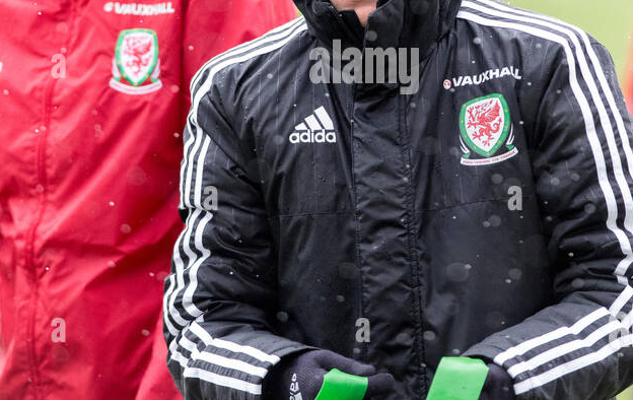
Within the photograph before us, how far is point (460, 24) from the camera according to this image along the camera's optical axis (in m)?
3.66

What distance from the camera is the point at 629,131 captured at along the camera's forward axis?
3.42m

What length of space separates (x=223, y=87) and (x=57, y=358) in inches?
30.8

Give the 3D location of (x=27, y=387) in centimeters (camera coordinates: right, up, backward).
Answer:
(-47, -31, -437)

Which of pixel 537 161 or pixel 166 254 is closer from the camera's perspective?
pixel 537 161

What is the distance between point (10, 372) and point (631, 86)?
270 cm

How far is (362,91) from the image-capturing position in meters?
3.57

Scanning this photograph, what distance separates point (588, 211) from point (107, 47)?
120 centimetres

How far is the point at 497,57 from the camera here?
355cm

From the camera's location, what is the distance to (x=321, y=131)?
3.57 m

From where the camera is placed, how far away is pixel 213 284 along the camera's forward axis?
354cm

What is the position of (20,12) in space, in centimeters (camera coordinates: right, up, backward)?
(-49, 31, -440)

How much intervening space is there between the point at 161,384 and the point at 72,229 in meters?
0.32

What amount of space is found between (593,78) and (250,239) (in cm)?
51

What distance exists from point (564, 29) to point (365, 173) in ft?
1.09

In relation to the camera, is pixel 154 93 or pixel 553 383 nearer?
pixel 553 383

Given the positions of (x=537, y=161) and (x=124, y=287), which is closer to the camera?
(x=537, y=161)

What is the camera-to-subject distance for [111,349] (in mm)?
4278

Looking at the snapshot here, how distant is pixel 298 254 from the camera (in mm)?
3546

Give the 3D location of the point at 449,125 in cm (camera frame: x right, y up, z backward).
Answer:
(18, 10, -353)

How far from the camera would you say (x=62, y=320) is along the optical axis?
4259mm
